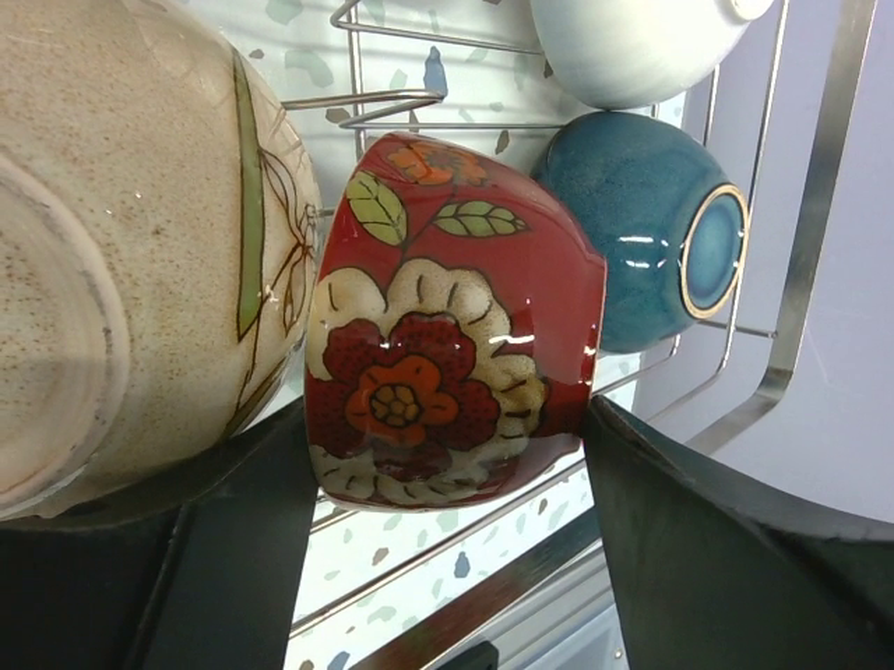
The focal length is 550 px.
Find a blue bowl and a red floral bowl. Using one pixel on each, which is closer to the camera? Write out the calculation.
Blue bowl: at (657, 205), depth ~ 22.3 cm
Red floral bowl: at (454, 321), depth ~ 11.6 cm
Depths: 11.6 < 22.3
Closer to the camera: red floral bowl
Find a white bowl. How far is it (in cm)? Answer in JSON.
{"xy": [622, 55], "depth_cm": 22.1}
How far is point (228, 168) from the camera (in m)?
0.089
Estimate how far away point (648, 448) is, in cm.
10.3
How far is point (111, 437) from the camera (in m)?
0.083
